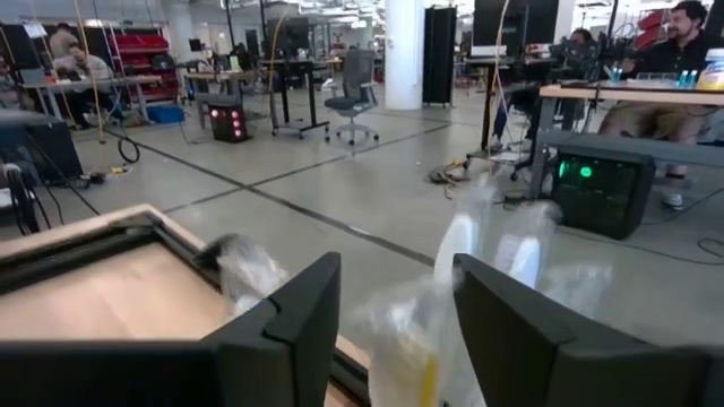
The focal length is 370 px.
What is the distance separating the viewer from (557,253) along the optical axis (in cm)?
206.0

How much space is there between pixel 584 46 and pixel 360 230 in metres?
2.02

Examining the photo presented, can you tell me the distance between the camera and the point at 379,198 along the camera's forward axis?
290.7cm

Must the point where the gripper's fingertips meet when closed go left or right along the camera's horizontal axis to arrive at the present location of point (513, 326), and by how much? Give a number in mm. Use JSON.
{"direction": "right", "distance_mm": 18}

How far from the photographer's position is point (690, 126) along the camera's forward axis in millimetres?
2209

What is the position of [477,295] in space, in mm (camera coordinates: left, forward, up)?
(-27, 85, -21)

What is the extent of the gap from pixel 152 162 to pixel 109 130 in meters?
1.83

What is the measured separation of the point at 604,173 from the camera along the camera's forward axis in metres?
2.16

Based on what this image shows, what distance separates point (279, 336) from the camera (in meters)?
0.06

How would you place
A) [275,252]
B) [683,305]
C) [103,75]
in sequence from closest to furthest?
[683,305] < [275,252] < [103,75]

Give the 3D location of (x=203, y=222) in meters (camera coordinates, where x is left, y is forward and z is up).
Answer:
(1.119, 2.586, -0.127)

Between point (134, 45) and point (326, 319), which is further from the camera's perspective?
point (134, 45)

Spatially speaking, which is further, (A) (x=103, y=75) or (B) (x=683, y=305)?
(A) (x=103, y=75)

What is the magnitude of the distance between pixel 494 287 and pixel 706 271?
8.216 feet

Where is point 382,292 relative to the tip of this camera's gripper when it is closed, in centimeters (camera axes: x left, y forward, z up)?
(-9.2, 169.2, -41.3)

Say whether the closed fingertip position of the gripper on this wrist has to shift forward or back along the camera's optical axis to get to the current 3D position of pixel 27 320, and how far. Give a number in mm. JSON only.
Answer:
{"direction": "forward", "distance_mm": 282}

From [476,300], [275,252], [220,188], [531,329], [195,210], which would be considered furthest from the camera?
[220,188]

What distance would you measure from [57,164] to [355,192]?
8.877 ft

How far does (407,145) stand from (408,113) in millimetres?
1807

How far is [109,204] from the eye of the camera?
2.92m

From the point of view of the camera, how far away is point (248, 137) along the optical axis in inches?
185.68

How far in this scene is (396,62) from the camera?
564.5 centimetres

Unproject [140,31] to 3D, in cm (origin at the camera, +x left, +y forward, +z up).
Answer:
(316.5, 522.3, 247.7)

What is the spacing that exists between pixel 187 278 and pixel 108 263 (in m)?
0.13

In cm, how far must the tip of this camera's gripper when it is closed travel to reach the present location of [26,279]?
54.8

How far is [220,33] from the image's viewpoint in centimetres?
520.6

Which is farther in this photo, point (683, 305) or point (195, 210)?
point (195, 210)
